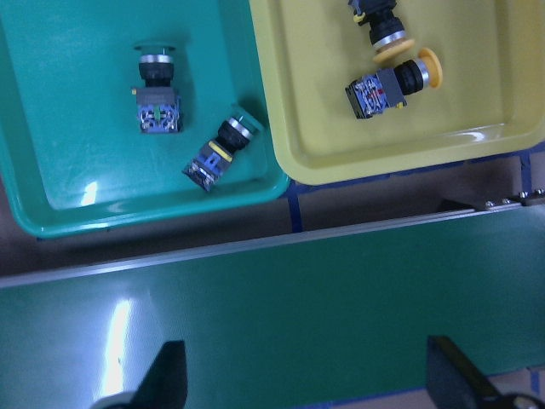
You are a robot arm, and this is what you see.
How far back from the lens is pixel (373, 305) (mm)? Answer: 333 mm
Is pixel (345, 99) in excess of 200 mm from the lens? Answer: yes
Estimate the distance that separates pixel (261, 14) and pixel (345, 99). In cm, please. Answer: 10.6 cm
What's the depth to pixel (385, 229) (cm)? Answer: 32.3 cm
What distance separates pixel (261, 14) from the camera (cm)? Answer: 32.4 cm
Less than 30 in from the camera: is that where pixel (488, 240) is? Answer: yes
